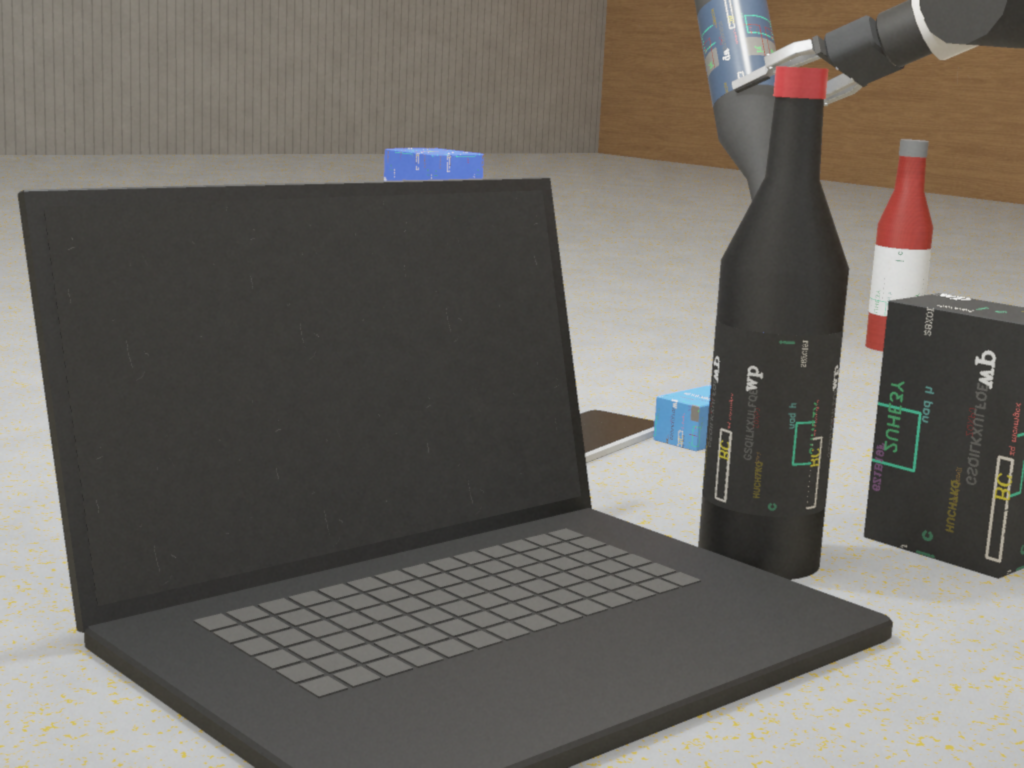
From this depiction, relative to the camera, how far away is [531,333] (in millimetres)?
938

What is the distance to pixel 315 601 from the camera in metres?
0.77

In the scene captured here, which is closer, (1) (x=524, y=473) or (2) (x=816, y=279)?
(2) (x=816, y=279)

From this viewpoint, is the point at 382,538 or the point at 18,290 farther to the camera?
the point at 18,290

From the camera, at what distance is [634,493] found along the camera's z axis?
1.04 meters

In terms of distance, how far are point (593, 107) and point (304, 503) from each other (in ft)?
13.51

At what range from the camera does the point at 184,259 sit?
777 mm

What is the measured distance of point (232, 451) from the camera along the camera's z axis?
31.04 inches

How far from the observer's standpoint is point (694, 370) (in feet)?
4.82

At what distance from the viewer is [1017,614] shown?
84.1 centimetres

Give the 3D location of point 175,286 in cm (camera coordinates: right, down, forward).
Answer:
(-17.8, -5.2, 77.2)

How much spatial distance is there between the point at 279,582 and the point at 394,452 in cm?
10.7

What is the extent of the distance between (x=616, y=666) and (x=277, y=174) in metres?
2.88

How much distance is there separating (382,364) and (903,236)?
897 mm

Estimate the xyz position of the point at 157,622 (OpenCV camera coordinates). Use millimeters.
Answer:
(-179, 120, 738)

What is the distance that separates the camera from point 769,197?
85.1cm
